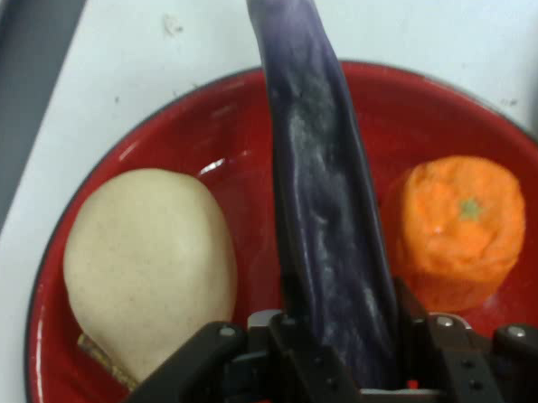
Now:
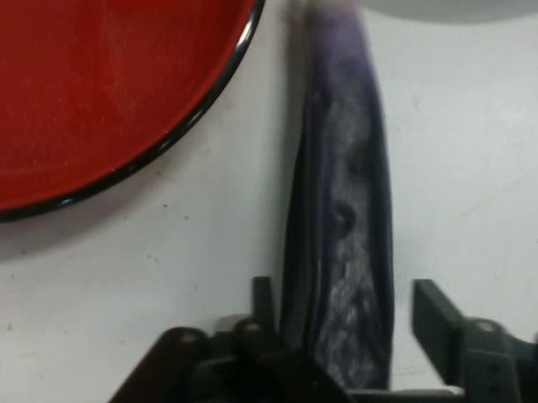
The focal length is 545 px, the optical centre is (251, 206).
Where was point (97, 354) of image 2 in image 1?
out of view
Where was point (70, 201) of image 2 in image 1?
out of view
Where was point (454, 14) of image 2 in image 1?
out of view
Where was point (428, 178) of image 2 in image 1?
out of view
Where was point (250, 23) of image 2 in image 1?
out of view
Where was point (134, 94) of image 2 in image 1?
out of view
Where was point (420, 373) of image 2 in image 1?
out of view
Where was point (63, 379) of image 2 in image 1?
out of view
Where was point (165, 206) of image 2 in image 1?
out of view
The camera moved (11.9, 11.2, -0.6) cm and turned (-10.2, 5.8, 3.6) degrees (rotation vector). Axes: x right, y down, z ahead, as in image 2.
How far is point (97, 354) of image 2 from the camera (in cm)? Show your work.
Match in image 1: out of view, so can't triangulate
Estimated depth ≈ 23.3 cm
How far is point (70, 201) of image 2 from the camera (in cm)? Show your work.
Match in image 1: out of view, so can't triangulate
Estimated depth ≈ 21.3 cm
